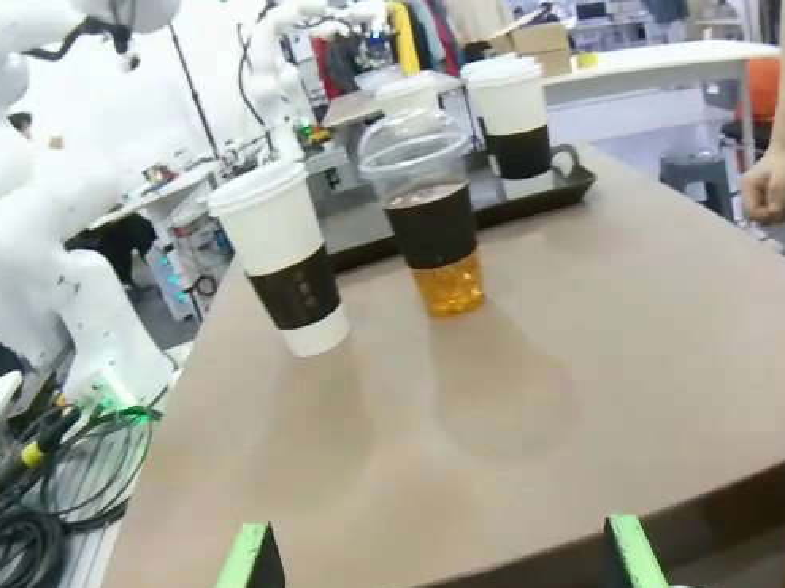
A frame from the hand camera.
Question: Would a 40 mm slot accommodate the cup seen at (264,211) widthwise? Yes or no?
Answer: No

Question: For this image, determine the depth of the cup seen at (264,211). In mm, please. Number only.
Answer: 428

